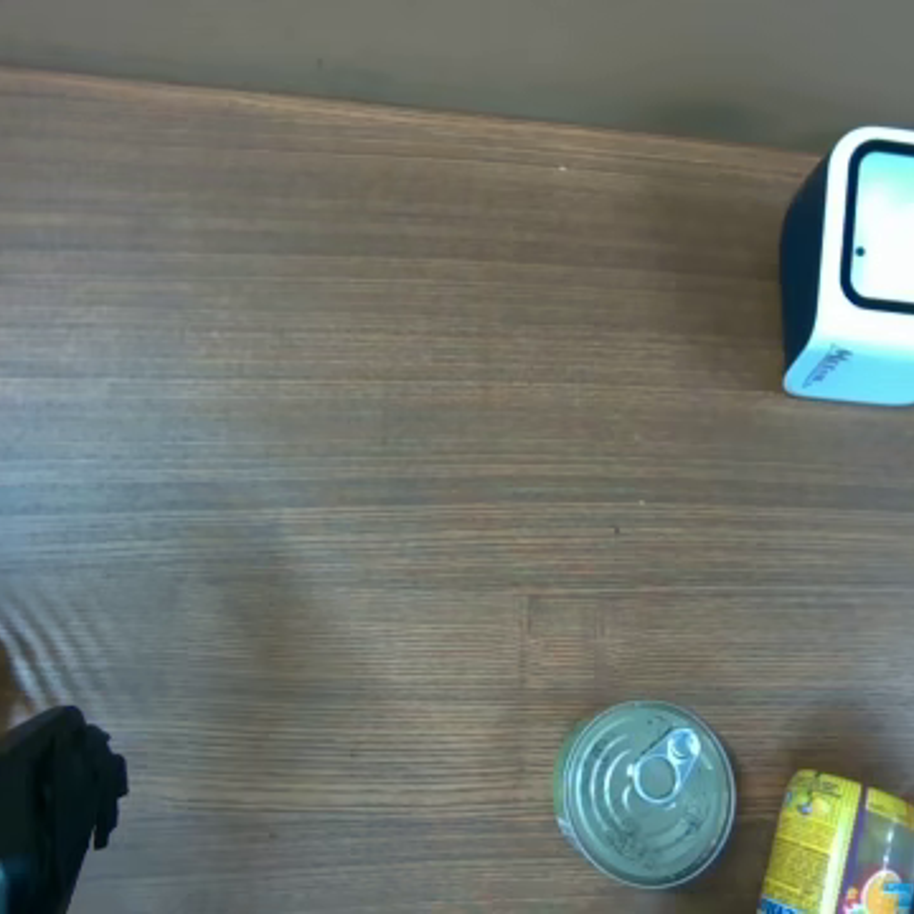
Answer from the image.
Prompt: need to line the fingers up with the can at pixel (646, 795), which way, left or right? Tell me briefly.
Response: Right.

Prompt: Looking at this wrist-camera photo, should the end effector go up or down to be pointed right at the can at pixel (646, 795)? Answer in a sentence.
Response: Go down to aim at the can at pixel (646, 795).

